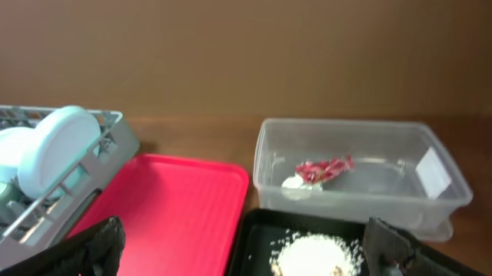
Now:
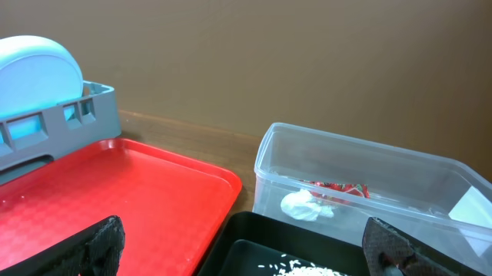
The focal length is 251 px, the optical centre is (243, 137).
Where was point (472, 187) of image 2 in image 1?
[430, 148]
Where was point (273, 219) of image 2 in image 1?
[277, 211]
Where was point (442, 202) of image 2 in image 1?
[412, 157]
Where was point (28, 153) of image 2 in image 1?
[83, 194]
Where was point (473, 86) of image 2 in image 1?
[444, 37]
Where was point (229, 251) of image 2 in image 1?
[249, 236]
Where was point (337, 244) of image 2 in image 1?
[323, 220]
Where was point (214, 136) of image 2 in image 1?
[217, 126]
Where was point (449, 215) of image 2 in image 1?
[416, 168]
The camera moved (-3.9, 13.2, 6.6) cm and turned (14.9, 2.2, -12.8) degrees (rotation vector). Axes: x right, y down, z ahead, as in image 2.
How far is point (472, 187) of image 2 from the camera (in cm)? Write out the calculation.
In image 1: (430, 148)
Lens distortion: small
Without the rotation = (430, 148) rotated by (-14.9, -2.2, 12.8) degrees = (413, 257)
Disparity in y = 257 - 187 = 70 px
Pixels from centre = 257 - 137 = 120 px
Depth = (focal length · move down - pixels from centre · move ahead) / disparity = (251 · 13.2 - 120 · 6.6) / 70 = (3313.2 - 792) / 70 = 2521.2 / 70 = 36.0 cm
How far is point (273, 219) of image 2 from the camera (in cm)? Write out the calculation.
In image 1: (277, 211)
Lens distortion: small
Without the rotation = (277, 211) rotated by (-14.9, -2.2, 12.8) degrees = (244, 294)
Disparity in y = 294 - 219 = 75 px
Pixels from centre = 294 - 137 = 157 px
Depth = (focal length · move down - pixels from centre · move ahead) / disparity = (251 · 13.2 - 157 · 6.6) / 75 = (3313.2 - 1036.2) / 75 = 2277 / 75 = 30.4 cm
